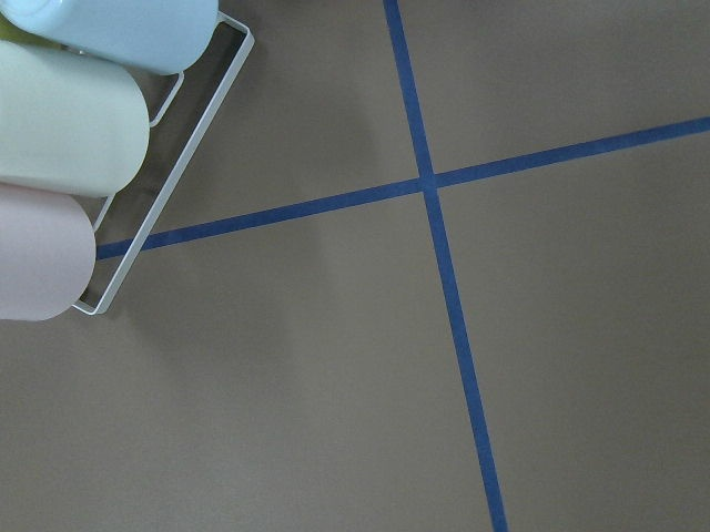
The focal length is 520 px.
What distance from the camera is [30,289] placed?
24.7 cm

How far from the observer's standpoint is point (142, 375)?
1.209 ft

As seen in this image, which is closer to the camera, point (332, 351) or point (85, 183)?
point (85, 183)

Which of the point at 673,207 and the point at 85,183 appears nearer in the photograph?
the point at 85,183

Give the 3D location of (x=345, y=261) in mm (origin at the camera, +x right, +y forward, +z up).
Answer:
(-7, 362, 6)

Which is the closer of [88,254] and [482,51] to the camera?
[88,254]

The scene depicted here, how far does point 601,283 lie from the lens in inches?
13.93

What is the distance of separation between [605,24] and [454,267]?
197 millimetres

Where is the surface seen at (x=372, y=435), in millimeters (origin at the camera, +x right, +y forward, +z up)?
(12, 361, -116)

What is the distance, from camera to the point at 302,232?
1.194 feet

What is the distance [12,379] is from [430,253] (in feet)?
1.03

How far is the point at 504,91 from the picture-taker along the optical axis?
35.8 cm

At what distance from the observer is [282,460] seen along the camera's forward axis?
36.4 centimetres

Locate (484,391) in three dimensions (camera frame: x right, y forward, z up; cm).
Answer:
(8.9, 35.7, -8.5)

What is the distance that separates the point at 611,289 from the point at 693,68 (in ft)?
0.53

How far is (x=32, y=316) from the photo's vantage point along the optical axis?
26.0 centimetres

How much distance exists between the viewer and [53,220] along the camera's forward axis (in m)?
0.26

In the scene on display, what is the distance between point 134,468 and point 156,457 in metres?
0.02

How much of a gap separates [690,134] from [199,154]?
0.34 meters

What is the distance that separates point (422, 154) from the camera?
360mm

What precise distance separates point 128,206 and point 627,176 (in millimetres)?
349
